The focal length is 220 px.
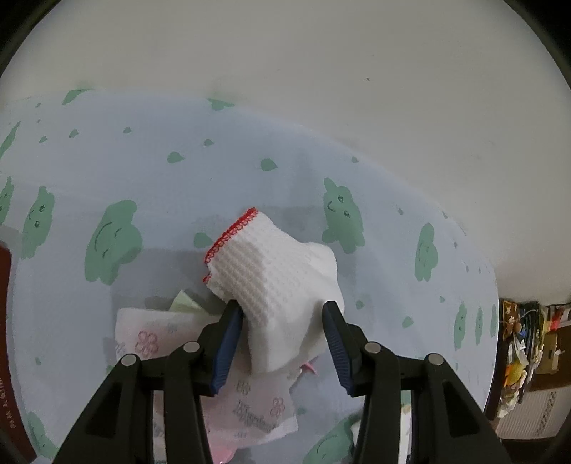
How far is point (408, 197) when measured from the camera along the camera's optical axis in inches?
8.26

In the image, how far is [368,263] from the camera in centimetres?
17.1

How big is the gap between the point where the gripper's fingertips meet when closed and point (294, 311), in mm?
27

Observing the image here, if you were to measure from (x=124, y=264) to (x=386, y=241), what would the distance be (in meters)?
0.210

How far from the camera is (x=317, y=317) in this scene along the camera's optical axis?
111mm

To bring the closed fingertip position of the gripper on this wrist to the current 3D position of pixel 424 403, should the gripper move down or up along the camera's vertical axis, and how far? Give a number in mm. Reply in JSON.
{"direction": "down", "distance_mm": 19}

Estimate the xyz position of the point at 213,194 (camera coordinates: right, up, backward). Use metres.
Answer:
(-0.048, 0.035, -0.146)

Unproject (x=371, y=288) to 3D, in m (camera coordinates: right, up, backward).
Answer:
(0.073, -0.036, -0.167)

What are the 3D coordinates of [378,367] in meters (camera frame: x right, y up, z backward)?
(0.034, -0.043, -0.063)

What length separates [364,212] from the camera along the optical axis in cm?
18.3

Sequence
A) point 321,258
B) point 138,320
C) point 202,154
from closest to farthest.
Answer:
point 138,320 → point 321,258 → point 202,154

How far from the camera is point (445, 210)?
0.751 ft

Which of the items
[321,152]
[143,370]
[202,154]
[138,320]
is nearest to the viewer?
[143,370]

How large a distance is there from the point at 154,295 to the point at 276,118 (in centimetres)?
17.4

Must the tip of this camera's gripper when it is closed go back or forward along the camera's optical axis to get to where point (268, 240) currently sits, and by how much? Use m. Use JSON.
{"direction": "back", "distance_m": 0.019}

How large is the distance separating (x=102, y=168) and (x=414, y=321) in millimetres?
306

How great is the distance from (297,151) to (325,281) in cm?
11.5

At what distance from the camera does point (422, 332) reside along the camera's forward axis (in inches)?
6.96

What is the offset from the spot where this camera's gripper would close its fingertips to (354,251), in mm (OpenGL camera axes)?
(59, 30, -39)

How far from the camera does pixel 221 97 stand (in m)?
0.161

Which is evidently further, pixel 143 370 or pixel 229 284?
pixel 229 284

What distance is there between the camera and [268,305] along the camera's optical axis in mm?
100

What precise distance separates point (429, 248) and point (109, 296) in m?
0.295

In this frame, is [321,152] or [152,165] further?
[321,152]

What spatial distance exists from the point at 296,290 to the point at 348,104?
15.4 cm

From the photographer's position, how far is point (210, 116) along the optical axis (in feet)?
0.516

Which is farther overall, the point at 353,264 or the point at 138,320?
the point at 353,264
